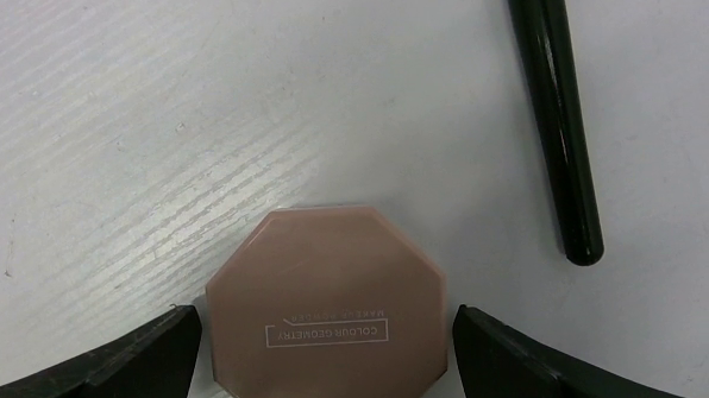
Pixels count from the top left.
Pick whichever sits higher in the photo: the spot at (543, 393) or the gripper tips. the gripper tips
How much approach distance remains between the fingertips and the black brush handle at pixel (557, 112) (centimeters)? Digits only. 3.6
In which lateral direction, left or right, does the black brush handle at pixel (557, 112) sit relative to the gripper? right
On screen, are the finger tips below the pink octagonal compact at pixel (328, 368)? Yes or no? no
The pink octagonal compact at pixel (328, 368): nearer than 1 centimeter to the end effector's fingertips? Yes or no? no
